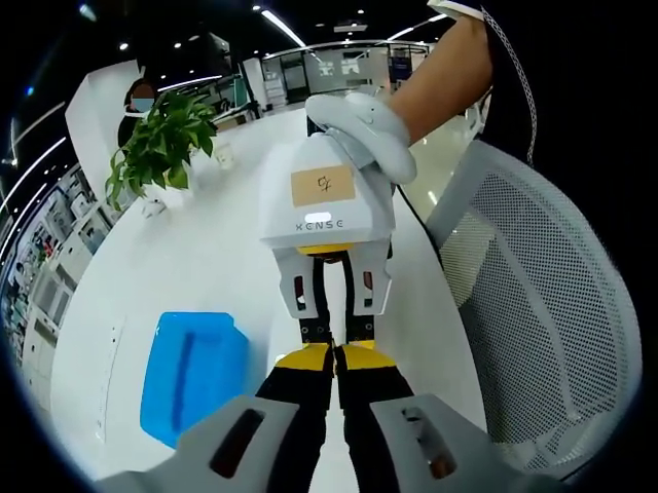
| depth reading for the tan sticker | 8.3 cm |
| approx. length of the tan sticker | 2.4 cm |
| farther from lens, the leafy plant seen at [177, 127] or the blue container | the leafy plant |
